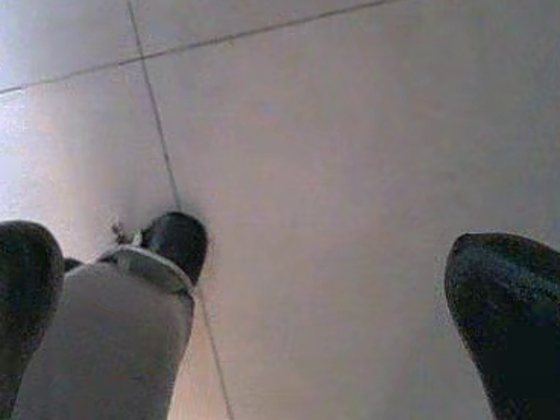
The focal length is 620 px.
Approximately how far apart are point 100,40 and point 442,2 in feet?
1.143

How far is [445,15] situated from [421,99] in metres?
0.087

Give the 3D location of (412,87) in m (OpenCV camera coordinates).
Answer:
(0.134, -0.127, 0.649)

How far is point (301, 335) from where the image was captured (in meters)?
0.671

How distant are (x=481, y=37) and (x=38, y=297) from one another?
0.636 m

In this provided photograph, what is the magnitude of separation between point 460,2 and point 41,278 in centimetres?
62.8

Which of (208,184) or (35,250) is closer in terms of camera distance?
(35,250)

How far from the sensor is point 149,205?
63.4 centimetres

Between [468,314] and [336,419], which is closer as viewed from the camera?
[468,314]

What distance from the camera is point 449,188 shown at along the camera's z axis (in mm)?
670

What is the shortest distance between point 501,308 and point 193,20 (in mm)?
578

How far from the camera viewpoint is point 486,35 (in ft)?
2.131

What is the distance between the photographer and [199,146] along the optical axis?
0.631 metres

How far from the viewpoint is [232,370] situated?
2.193 feet

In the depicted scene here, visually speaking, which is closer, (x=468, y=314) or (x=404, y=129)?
(x=468, y=314)

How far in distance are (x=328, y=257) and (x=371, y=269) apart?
0.156ft

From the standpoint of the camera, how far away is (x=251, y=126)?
63.4 cm

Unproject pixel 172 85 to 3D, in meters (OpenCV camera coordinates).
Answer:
(-0.111, -0.127, 0.619)

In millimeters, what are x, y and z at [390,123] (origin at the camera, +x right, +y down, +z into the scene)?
(113, -90, 652)

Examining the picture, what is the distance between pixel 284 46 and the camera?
0.627m

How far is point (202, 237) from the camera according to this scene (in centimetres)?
63.9
